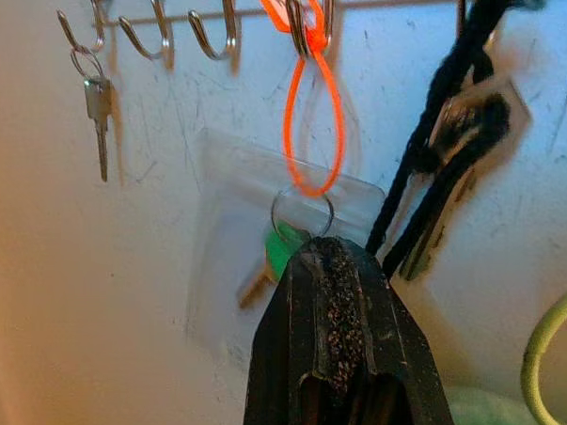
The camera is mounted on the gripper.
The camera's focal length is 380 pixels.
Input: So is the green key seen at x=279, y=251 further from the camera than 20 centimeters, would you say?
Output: no
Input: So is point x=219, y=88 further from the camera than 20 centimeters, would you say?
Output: no
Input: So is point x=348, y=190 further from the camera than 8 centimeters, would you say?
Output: yes
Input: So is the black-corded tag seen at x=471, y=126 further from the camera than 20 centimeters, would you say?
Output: no
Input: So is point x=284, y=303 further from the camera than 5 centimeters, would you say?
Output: yes
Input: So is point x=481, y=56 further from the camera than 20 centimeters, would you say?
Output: no
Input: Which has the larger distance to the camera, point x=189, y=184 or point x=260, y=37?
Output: point x=189, y=184
